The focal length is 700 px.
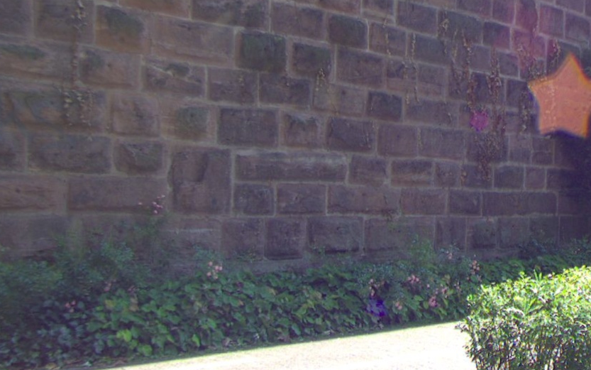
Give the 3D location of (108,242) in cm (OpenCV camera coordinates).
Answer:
(-156, 48, 642)

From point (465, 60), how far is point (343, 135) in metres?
2.34

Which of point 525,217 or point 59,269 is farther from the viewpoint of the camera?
point 525,217

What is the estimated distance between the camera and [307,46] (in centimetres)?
829

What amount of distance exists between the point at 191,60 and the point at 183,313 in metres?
2.67

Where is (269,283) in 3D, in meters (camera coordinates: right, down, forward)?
(-0.24, 0.97, 7.36)

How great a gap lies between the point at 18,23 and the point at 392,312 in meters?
4.24

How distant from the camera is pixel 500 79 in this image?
9935 mm

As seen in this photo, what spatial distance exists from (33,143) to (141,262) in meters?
1.45

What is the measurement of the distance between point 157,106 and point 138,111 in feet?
0.69

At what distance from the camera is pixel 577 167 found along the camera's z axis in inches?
426

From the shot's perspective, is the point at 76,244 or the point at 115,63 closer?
the point at 76,244

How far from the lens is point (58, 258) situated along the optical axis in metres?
6.73

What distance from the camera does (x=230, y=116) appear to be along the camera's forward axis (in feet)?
25.5

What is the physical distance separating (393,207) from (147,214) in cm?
311

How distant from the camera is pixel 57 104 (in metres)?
6.92

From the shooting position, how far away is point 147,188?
7366 millimetres

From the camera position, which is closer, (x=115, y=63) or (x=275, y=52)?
(x=115, y=63)

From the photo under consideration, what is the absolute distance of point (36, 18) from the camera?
6872mm

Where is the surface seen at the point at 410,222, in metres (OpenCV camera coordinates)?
(1.46, 0.46, 8.83)

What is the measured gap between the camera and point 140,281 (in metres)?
6.72

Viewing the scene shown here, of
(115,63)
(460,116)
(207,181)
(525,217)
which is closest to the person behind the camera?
(115,63)

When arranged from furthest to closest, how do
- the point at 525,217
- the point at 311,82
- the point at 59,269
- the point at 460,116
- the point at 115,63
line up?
1. the point at 525,217
2. the point at 460,116
3. the point at 311,82
4. the point at 115,63
5. the point at 59,269
